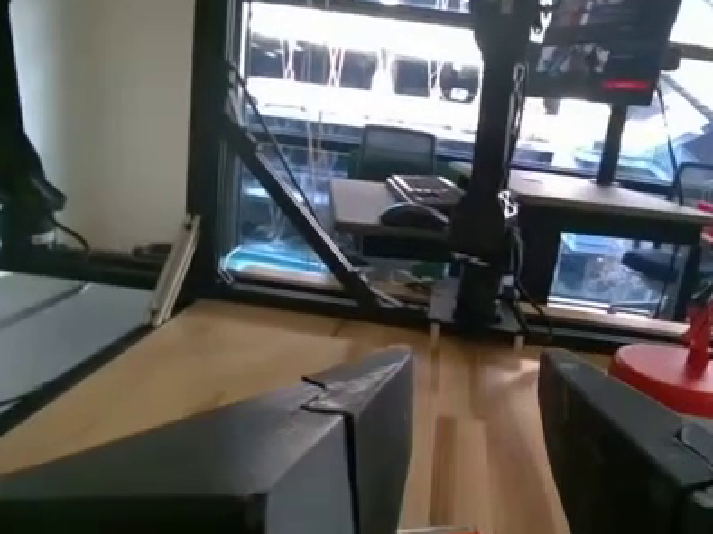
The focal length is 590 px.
Prompt: Which is nearer to the camera, would you say: point (289,257) or point (466,372)?
Response: Point (466,372)

Prompt: Estimate how far point (401,116) lies from point (466,372) in the physical scene. A rough figure will do.
Response: 305 centimetres

Prompt: Of point (585,296) and point (621,49), is the latter farther from the camera?
Response: Nope

Prompt: point (242,267) vs point (444,22), which is further away
Response: Point (444,22)

